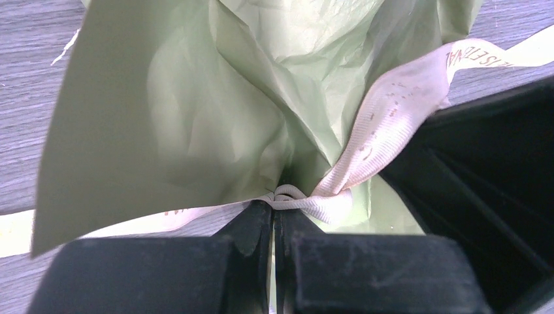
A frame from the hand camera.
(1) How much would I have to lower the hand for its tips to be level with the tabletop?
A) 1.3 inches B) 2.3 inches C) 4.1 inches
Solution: A)
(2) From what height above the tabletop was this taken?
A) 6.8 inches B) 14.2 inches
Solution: A)
